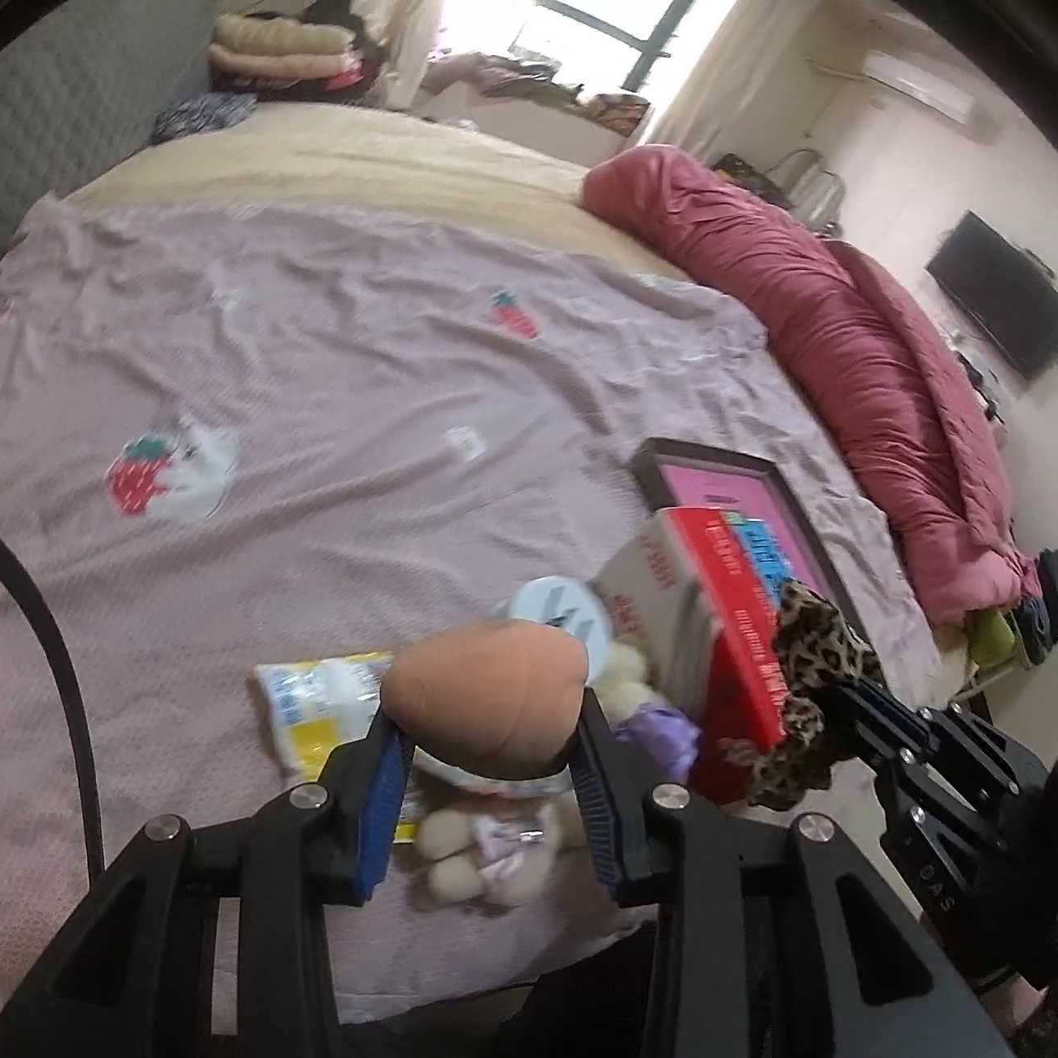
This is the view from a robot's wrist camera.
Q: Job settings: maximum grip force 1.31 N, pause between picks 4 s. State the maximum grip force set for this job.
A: 1.31 N
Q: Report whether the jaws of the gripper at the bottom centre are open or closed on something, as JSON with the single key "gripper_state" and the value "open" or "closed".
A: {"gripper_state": "closed"}
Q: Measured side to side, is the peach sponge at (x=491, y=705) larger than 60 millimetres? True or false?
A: False
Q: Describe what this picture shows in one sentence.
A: A black gripper with blue pads holds a peach-coloured object above a bed with a pink strawberry-patterned cover, where plush toys, a packet, a red and white box and a framed tray lie, while a second gripper at the right holds leopard-print fabric.
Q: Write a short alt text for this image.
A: A gripper holding a peach-coloured object over a bed scattered with small items.
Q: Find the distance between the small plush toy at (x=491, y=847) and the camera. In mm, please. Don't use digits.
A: Two hundred millimetres
